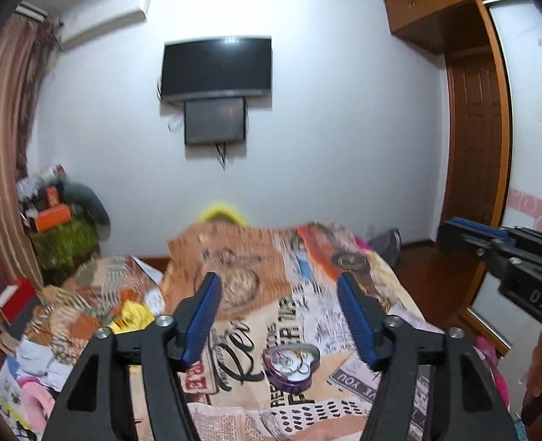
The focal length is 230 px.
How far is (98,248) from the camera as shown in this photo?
144.3 cm

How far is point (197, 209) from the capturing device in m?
1.527

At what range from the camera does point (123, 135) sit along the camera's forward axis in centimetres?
125.2

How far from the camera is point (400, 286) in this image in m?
0.703

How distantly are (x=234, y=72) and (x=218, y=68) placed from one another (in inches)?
4.44

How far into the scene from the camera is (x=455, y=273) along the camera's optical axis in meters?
1.468

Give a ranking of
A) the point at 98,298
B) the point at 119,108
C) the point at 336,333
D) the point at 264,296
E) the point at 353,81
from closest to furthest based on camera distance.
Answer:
1. the point at 336,333
2. the point at 264,296
3. the point at 98,298
4. the point at 119,108
5. the point at 353,81

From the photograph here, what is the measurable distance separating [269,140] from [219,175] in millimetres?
408

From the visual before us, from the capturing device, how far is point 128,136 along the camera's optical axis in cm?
126.6

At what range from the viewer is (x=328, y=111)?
144.4 cm

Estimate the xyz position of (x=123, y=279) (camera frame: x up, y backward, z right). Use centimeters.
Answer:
(-27.2, -85.9, -68.7)

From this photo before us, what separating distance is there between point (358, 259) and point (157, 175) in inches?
52.88

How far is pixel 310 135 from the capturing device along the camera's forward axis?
1.483 meters

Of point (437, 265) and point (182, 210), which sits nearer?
point (182, 210)

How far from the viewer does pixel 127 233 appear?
4.845 feet

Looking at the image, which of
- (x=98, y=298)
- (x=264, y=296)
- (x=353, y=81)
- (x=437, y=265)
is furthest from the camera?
(x=437, y=265)

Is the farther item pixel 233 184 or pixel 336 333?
pixel 233 184

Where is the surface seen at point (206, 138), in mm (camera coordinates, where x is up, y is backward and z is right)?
(511, -1317, -410)

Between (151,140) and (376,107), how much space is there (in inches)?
65.99

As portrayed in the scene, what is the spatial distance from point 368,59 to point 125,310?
212.2 cm

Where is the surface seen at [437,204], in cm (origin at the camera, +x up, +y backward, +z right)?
(15.9, -184.0, 168.4)

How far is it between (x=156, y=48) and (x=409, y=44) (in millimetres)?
2117

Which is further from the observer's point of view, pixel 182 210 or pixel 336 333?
pixel 182 210
